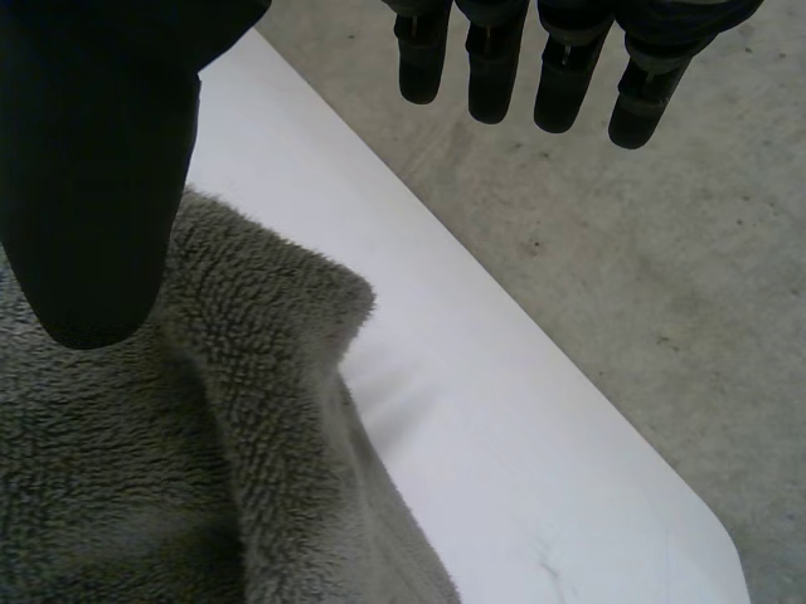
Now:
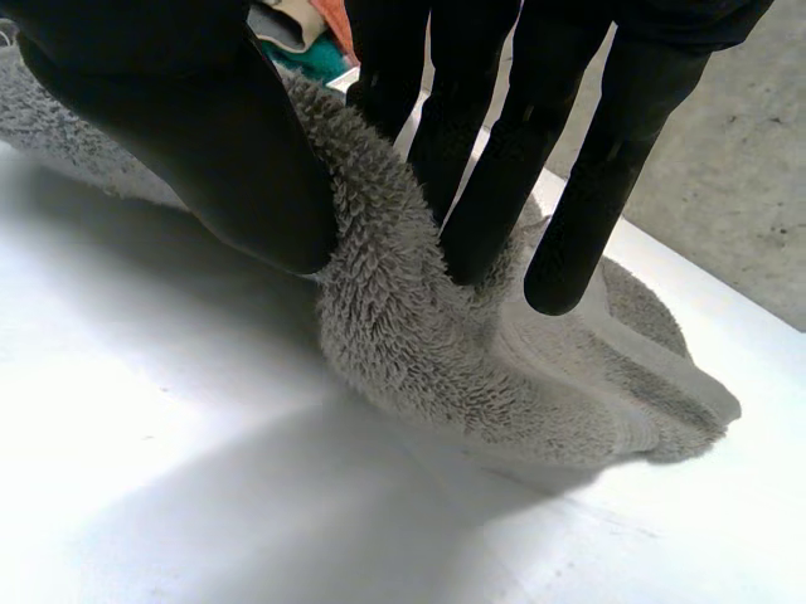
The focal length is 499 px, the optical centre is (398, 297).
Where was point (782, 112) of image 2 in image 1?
[550, 150]
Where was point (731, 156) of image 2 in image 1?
[512, 176]
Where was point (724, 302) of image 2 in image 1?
[486, 294]
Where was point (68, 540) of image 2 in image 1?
out of view
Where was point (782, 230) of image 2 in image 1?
[536, 243]
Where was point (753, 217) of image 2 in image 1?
[519, 228]
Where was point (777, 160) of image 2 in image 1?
[541, 187]
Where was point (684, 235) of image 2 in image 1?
[470, 233]
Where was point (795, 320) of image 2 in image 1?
[533, 313]
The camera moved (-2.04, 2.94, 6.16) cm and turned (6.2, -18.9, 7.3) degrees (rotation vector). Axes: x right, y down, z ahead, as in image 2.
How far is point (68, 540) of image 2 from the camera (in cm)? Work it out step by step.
In image 1: out of view, so can't triangulate
Depth by eye ≈ 19.4 cm
